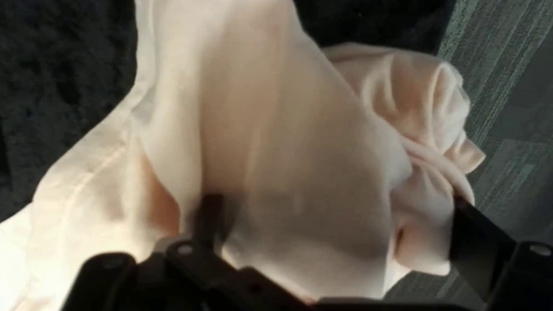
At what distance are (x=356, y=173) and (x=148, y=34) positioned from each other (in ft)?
0.29

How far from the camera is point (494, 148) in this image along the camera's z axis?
4.698 feet

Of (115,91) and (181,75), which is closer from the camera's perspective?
(181,75)

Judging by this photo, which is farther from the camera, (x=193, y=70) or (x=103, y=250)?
(x=103, y=250)

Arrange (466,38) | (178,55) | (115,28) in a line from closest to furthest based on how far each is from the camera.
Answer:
(178,55) < (115,28) < (466,38)

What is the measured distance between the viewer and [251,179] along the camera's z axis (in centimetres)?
14.6

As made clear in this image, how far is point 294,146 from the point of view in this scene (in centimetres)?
14.2

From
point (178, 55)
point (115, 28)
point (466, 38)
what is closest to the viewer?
point (178, 55)

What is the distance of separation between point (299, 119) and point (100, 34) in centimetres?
8.7

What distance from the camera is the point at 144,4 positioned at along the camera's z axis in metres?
0.14

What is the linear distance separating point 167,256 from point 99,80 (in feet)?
0.31

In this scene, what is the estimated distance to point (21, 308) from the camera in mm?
207

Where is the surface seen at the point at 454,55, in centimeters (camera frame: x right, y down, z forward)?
(51.2, -28.9, 119.0)

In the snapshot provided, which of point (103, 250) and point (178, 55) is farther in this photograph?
point (103, 250)

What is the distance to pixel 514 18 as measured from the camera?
1146mm

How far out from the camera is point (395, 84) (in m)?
0.15

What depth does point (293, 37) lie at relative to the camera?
0.14m

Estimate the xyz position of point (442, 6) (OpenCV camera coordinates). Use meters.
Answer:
(0.069, -0.062, 0.171)

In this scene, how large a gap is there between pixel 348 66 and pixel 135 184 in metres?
0.09

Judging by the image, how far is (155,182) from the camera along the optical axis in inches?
5.78

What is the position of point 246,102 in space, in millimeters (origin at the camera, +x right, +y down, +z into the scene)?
(-11, -19, 144)

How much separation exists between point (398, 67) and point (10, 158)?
0.574ft
